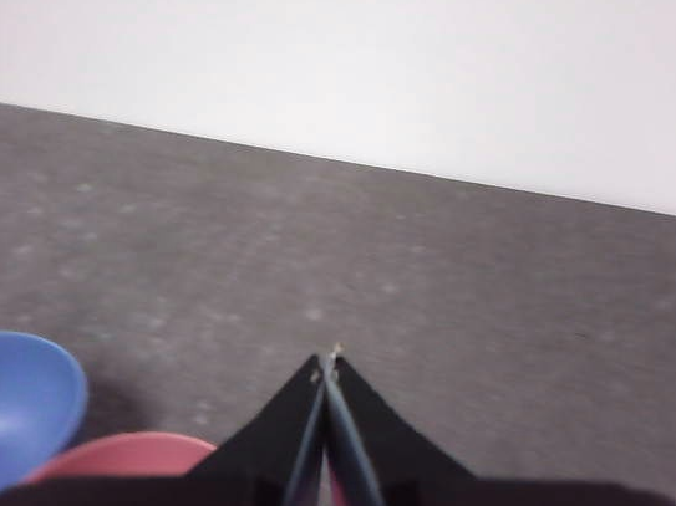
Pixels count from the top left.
Prompt: Find a red bowl and give the pixel.
Response: [123, 458]

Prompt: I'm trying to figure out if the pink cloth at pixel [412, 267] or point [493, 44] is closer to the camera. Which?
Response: No pink cloth in view

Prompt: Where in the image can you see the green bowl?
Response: Not in this picture

